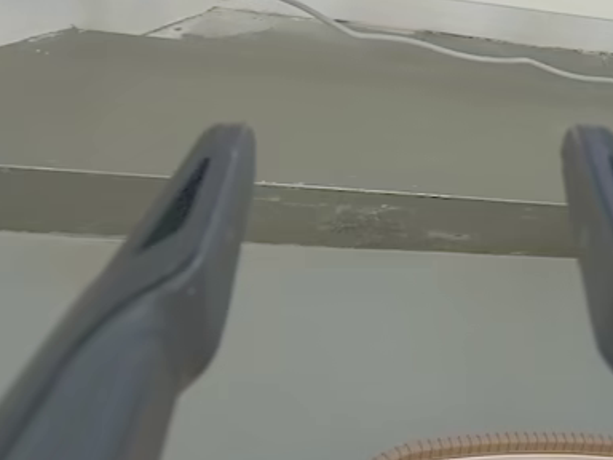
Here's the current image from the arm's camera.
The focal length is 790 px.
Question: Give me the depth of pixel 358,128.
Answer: I'd say 81.8 cm.

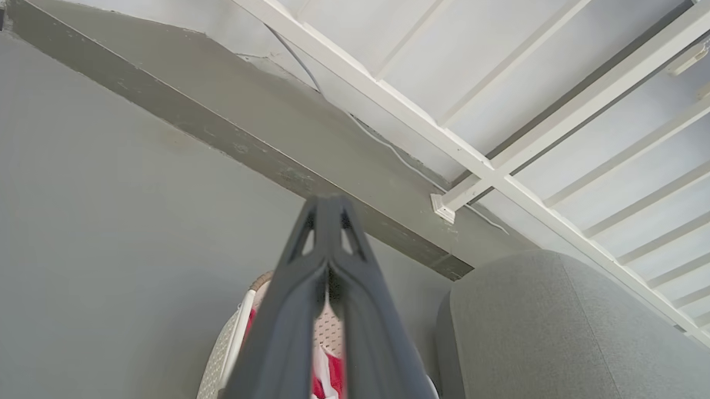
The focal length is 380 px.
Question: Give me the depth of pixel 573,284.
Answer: I'd say 63.5 cm.

